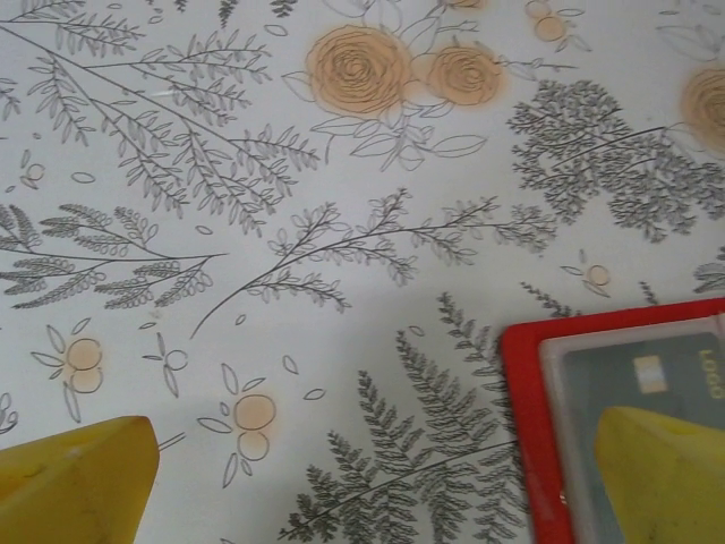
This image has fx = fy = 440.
[request] How far off is the surface at (220, 426) from whoever took this picture?
[a] 0.138 meters
[b] 0.282 meters
[c] 0.197 meters
[reply] a
[request] What distance separates the surface at (318, 239) from the camera?
[a] 0.153 meters
[b] 0.096 meters
[reply] a
[request] Work out how far the surface at (501, 440) is from the camera's viewpoint.
[a] 0.141 meters
[b] 0.073 meters
[reply] a
[request] What's the length of the vector from the surface at (501, 440) to the surface at (3, 141)?
[a] 0.200 meters
[b] 0.067 meters
[c] 0.344 meters
[d] 0.116 meters
[reply] a
[request] which is deeper the surface at (372, 513) or the surface at (471, 62)
[a] the surface at (471, 62)
[b] the surface at (372, 513)
[reply] a
[request] The surface at (3, 141) is how far from the camera?
[a] 0.276 meters
[b] 0.087 meters
[c] 0.155 meters
[reply] c
[request] Say the depth of the surface at (307, 116).
[a] 0.279 meters
[b] 0.163 meters
[reply] b
